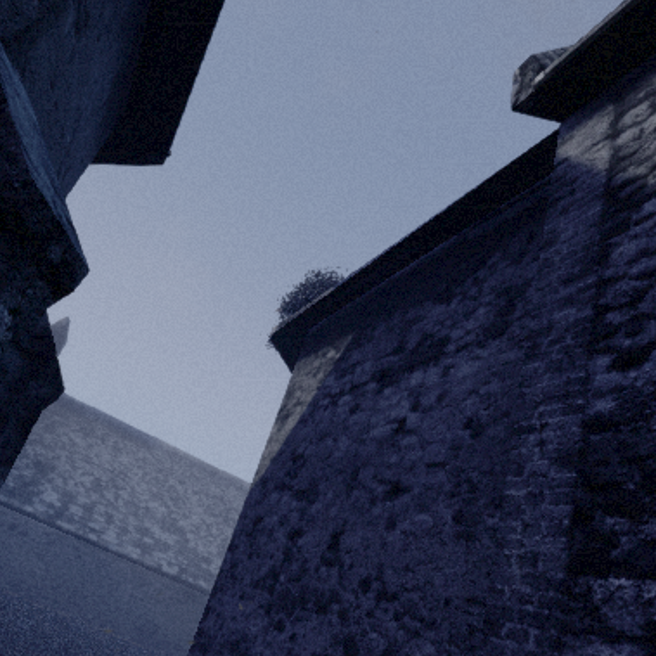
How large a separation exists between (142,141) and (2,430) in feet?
12.5

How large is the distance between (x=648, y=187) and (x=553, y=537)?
77.2 inches

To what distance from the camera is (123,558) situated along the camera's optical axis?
24.2 m

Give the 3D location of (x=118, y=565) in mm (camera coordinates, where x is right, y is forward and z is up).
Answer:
(-9351, 24164, -10402)

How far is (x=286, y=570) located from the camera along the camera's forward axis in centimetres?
629

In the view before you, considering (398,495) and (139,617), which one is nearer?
(398,495)

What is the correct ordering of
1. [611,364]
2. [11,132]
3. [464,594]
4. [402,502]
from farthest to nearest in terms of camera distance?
[402,502] → [464,594] → [611,364] → [11,132]

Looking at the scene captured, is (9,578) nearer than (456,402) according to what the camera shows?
No

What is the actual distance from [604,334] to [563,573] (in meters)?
1.18

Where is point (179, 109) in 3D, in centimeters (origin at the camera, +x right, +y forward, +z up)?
(-167, 583, 243)

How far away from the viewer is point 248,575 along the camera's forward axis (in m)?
7.09

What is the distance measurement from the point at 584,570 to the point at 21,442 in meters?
4.46

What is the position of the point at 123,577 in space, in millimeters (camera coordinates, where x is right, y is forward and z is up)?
(-9092, 24139, -10892)

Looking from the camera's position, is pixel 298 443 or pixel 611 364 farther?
pixel 298 443

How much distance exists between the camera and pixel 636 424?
105 inches

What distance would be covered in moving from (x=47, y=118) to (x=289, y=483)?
524 cm

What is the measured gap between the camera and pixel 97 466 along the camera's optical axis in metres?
27.6

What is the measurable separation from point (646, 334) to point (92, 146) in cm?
534

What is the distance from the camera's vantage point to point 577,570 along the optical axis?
8.43ft

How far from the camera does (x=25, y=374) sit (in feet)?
15.9

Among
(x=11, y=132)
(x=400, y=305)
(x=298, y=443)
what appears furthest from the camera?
(x=298, y=443)

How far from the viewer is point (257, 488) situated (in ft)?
27.2

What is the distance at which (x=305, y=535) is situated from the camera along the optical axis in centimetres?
629
